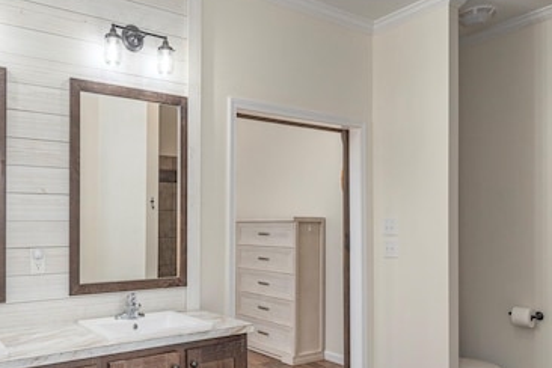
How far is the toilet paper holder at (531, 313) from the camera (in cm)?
337.9
